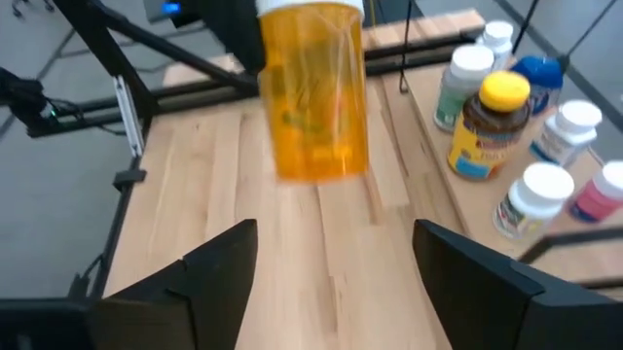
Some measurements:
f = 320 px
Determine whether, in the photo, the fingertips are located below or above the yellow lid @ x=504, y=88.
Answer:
Below
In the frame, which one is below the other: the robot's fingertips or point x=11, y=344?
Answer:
Point x=11, y=344
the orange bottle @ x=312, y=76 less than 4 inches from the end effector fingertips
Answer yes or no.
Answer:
Yes
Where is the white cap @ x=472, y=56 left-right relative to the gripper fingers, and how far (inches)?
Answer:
Right: 7.9 inches
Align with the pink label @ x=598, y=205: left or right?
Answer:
Right
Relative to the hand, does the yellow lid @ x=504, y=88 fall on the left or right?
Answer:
Right
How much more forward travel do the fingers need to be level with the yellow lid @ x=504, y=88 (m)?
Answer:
0.258 metres
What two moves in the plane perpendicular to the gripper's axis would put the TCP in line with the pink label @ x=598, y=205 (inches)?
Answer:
Right: 12.1 inches and down: 3.7 inches
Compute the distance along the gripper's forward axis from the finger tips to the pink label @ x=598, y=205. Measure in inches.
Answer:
8.6 inches
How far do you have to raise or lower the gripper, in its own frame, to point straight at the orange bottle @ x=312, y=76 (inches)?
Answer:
Up: 2.0 inches
